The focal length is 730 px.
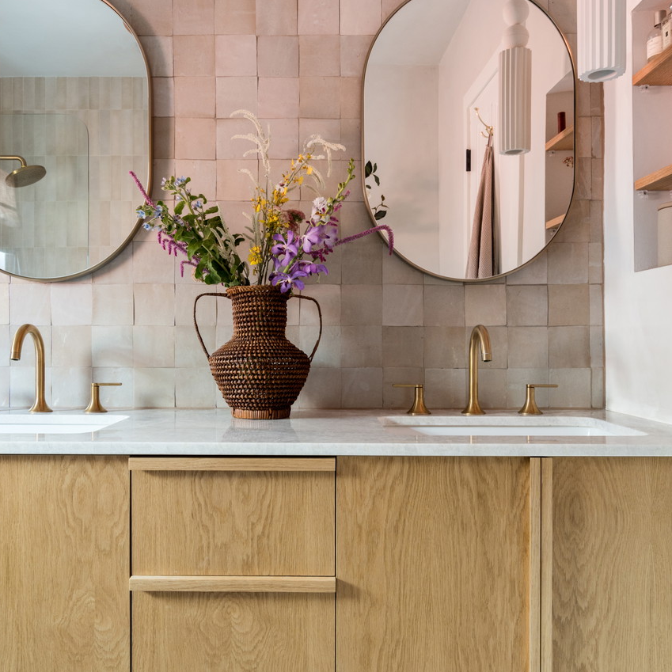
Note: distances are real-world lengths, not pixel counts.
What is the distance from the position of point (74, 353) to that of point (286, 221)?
763 millimetres

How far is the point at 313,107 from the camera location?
2.05 metres

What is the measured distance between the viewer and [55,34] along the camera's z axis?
2030mm

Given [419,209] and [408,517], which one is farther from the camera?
[419,209]

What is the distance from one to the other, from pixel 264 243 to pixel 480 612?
3.24ft

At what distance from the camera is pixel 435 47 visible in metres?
2.01

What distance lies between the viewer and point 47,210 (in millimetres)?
2049

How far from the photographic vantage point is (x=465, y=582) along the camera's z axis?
145 centimetres

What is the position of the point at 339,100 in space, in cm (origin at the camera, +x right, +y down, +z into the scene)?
(1, -67, 205)

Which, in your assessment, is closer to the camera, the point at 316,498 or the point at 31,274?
the point at 316,498

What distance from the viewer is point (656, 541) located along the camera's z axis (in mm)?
1412

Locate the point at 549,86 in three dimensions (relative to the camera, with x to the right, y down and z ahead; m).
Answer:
(0.60, -0.70, 2.02)

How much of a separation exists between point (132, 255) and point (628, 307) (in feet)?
4.50

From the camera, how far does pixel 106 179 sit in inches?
80.8

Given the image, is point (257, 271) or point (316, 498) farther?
point (257, 271)

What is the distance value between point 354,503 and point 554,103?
1.28 m

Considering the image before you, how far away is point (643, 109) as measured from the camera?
1.85 metres

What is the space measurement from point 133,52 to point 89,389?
0.96m

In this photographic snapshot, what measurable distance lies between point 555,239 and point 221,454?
1.18m

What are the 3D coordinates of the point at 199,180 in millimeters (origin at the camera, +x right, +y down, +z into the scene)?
(-390, -443, 2062)

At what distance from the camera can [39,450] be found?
146 centimetres
